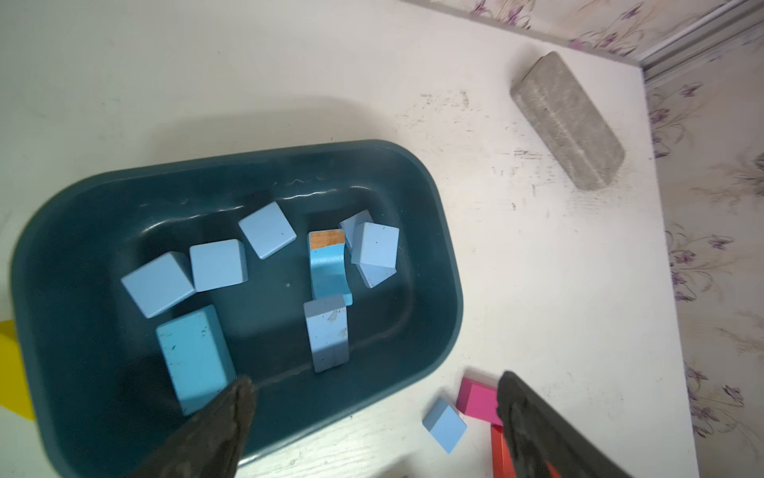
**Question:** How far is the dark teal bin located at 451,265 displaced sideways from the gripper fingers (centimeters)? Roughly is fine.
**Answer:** Right: 6 centimeters

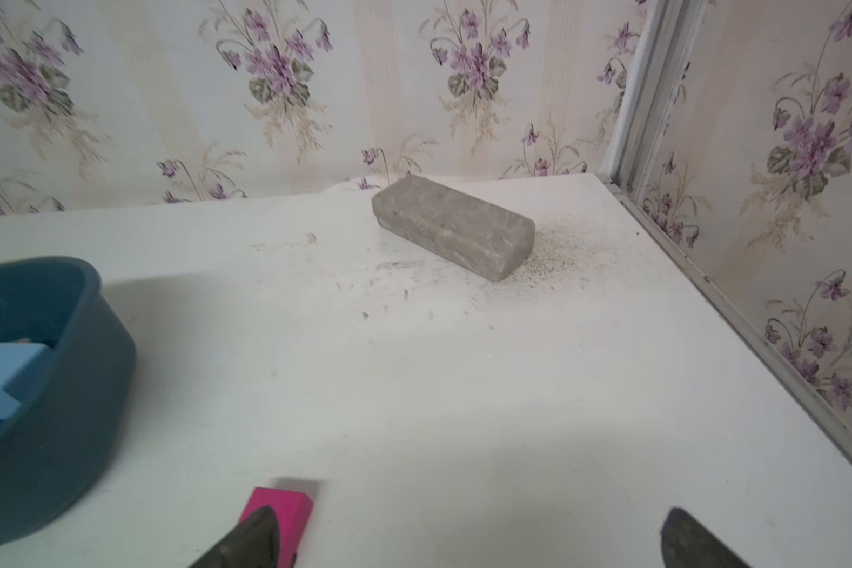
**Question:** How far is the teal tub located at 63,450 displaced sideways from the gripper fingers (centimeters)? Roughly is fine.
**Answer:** Left: 21 centimeters

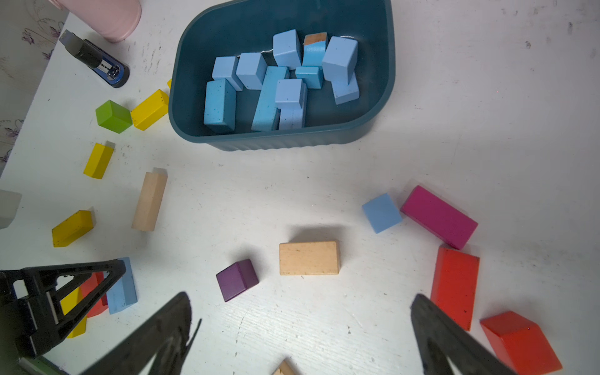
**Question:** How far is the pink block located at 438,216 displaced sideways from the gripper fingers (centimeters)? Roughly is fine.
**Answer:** Right: 13 centimeters

